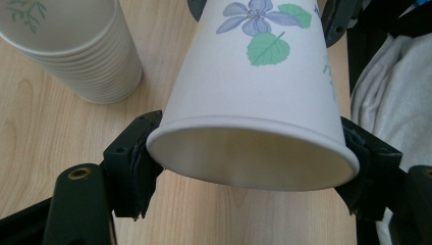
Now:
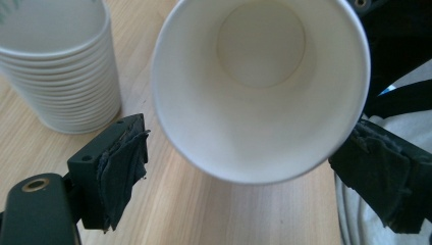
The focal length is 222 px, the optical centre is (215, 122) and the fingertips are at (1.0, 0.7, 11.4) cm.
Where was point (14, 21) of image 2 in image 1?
[44, 30]
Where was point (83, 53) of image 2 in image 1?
[102, 41]
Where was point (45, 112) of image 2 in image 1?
[83, 91]
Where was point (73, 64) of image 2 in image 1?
[98, 52]
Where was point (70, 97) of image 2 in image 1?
[100, 78]
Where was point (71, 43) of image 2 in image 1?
[92, 35]
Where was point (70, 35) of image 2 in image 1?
[90, 28]
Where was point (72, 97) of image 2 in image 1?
[101, 77]
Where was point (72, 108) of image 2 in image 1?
[103, 85]
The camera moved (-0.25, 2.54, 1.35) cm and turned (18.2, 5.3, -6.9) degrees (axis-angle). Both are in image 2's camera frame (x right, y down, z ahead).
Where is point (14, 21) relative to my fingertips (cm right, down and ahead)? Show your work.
Match in image 1: (44, 30)
Lens distortion: small
Corrected for the turn = (44, 30) rotated by (-18.2, -5.3, 6.9) degrees = (35, 81)
Disparity in y = 81 − 21 = 60 px
Pixels from centre = 81 − 122 = -41 px
Depth = (focal length × move down − pixels from centre × move ahead) ÷ disparity = (222 × 2.54 − (-41) × 1.35) ÷ 60 = (563.88 − (-55.35)) ÷ 60 = 619.23 ÷ 60 = 10.3 cm
Right of the camera = (x − centre x) × depth ÷ focal length = (14 − 215) × 10.3 ÷ 222 = -9.3 cm
Down from the camera = (y − centre y) × depth ÷ focal length = (21 − 122) × 10.3 ÷ 222 = -4.7 cm
Offset = (right, down, depth) − fingertips = (-9.3, -4.7, 10.3) − (1.0, 0.7, 11.4) = (-10.3, -5.4, -1.1) cm
Between the fingers? no
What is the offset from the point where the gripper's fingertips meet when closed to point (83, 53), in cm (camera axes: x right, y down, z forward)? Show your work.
Match in image 1: (102, 41)
Lens distortion: small
Corrected for the turn = (102, 41) rotated by (-18.2, -5.3, 6.9) degrees = (90, 99)
Disparity in y = 99 − 53 = 46 px
Pixels from centre = 99 − 122 = -23 px
Depth = (focal length × move down − pixels from centre × move ahead) ÷ disparity = (222 × 2.54 − (-23) × 1.35) ÷ 46 = (563.88 − (-31.05)) ÷ 46 = 594.93 ÷ 46 = 12.9 cm
Right of the camera ≈ -7.8 cm
Down from the camera ≈ -4.1 cm
Offset = (right, down, depth) − fingertips = (-7.8, -4.1, 12.9) − (1.0, 0.7, 11.4) = (-8.8, -4.8, 1.5) cm
Between the fingers? no
